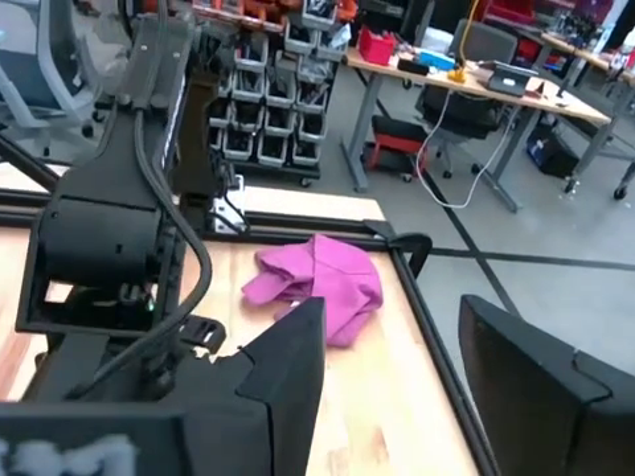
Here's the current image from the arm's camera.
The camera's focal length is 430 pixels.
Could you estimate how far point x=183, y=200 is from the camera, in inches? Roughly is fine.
28 in from the camera.
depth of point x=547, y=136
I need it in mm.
Depth: 3753 mm.
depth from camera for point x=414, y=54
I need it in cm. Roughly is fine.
Looks like 244 cm.
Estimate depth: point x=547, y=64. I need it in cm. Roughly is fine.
Depth: 417 cm.
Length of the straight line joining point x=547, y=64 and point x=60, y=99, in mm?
Best guess: 4287 mm.
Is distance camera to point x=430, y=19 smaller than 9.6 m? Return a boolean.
true
